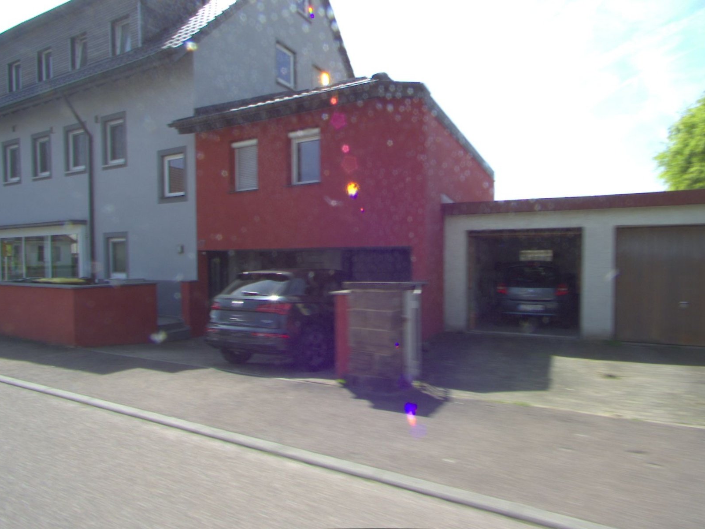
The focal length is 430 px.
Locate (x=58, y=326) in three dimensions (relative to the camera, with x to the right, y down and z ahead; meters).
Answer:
(-5.98, 1.23, 9.15)

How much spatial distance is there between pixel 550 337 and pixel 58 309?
10033 mm

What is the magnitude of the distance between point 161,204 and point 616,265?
11009 mm

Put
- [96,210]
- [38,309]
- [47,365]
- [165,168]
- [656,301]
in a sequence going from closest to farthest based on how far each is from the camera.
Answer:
1. [47,365]
2. [656,301]
3. [38,309]
4. [165,168]
5. [96,210]

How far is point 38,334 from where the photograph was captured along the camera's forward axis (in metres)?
9.58

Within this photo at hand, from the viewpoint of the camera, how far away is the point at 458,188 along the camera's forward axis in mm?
10328

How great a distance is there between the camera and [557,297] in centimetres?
920

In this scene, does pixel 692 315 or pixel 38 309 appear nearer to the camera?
pixel 692 315

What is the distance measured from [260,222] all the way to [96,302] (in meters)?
3.68

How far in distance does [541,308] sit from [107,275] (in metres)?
12.1

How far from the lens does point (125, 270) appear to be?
43.2 ft

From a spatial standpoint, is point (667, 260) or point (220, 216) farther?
point (220, 216)

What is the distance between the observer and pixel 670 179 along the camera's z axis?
38.6ft

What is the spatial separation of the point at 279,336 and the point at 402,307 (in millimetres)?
2152

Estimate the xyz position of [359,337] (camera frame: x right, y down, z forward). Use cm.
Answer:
(9, 86, 523)

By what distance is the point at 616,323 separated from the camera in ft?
26.2

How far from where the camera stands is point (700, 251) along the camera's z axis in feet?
24.2

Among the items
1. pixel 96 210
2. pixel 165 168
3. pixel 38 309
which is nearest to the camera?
pixel 38 309

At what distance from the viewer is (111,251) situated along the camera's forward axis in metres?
13.2

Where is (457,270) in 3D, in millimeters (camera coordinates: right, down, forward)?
(2265, 129, 9207)

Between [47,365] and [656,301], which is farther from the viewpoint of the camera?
[656,301]

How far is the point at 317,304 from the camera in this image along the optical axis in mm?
7068

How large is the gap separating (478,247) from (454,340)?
3620mm
